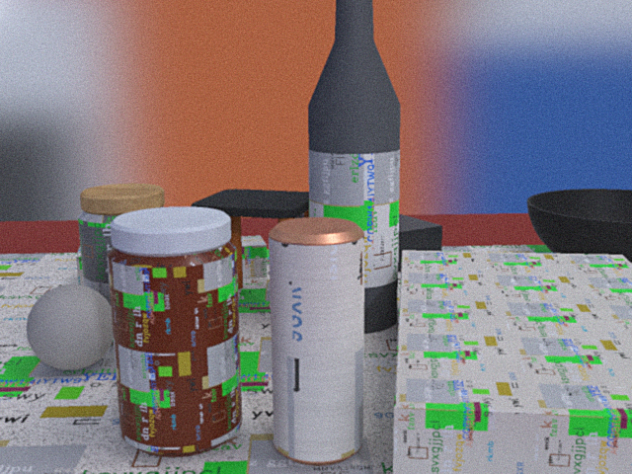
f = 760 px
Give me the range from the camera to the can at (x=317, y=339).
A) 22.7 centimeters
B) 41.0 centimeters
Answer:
B)
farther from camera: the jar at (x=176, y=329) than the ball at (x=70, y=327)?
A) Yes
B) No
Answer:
B)
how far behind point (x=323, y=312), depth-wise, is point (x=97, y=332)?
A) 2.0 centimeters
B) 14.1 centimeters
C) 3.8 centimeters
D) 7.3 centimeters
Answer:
B)
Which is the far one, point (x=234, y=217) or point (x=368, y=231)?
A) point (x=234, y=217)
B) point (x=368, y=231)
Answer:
A)
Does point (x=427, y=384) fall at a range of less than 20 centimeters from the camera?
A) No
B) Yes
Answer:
A)
